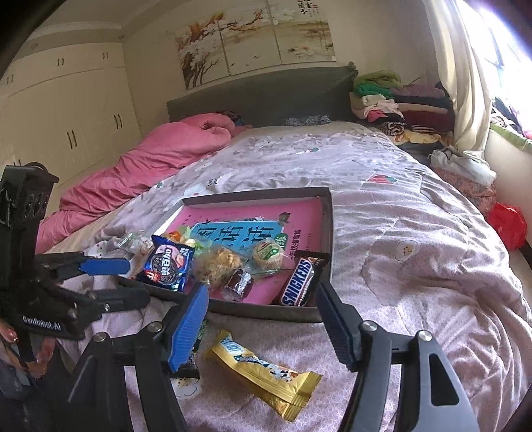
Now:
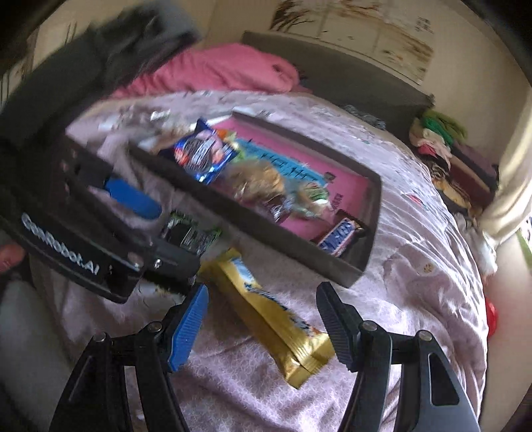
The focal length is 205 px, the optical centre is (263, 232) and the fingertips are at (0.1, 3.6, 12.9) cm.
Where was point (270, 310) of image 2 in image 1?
[254, 372]
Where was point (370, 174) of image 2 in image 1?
[320, 192]
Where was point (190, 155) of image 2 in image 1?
[159, 270]
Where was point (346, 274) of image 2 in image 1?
[310, 316]
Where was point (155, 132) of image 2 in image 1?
[129, 254]
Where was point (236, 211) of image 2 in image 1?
[210, 303]
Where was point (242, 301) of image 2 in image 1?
[234, 372]
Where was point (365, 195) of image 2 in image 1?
[323, 215]
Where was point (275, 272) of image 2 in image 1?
[258, 336]
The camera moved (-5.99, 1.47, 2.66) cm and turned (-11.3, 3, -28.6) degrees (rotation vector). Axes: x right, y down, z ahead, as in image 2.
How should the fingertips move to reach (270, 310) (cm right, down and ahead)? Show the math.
In image 1: (254, 372)
Lens distortion: too large to triangulate
Depth ≈ 11.4 cm
Right of the camera ≈ 0.4 cm
Down from the camera ≈ 4.6 cm
Offset = (right, down, depth) - fingertips = (0.4, 4.6, 11.4) - (0.1, 3.6, 12.9) = (0.3, 1.0, -1.5) cm
Between the fingers? yes
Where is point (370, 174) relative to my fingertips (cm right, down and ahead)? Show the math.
In image 1: (320, 192)
Lens distortion: too large to triangulate
Depth ≈ 28.8 cm
Right of the camera ≈ 17.3 cm
Down from the camera ≈ -9.3 cm
Offset = (right, down, depth) - fingertips = (17.3, -9.3, 28.8) - (0.1, 3.6, 12.9) = (17.2, -12.9, 15.9) cm
Between the fingers? no
